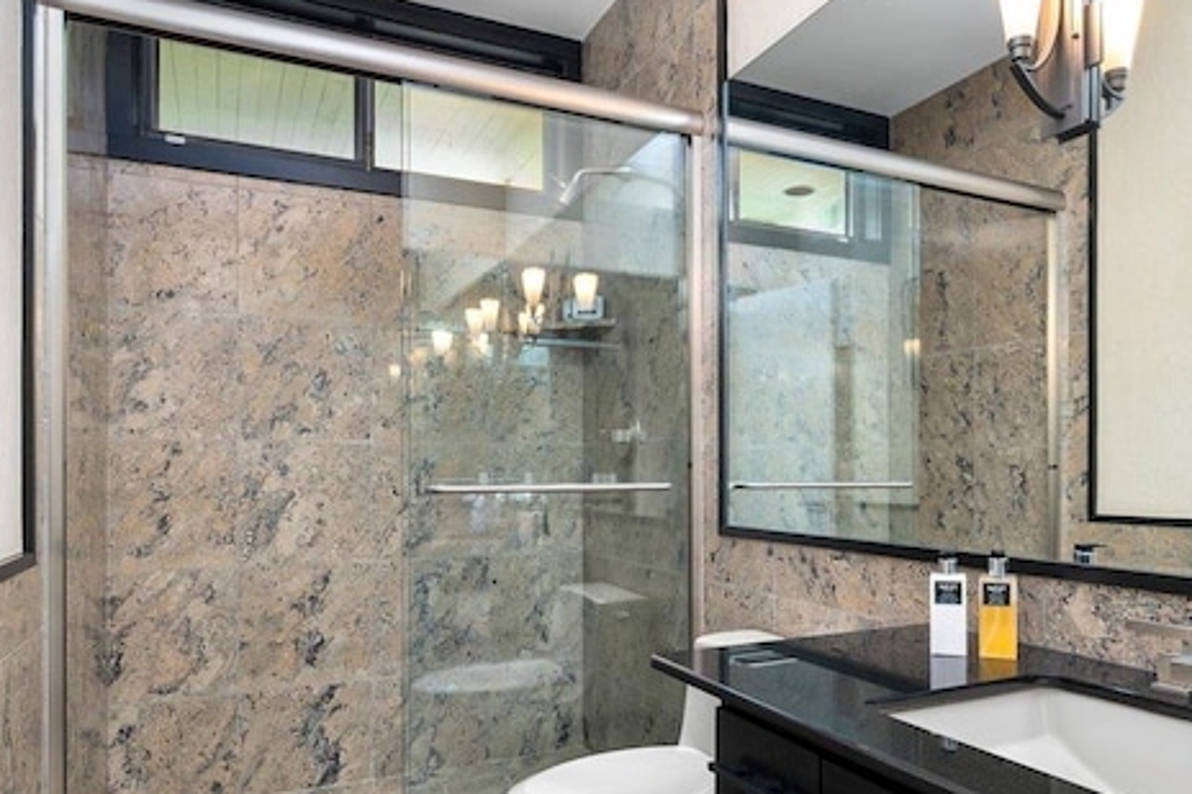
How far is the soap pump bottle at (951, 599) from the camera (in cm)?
141.2
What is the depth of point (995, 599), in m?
1.39
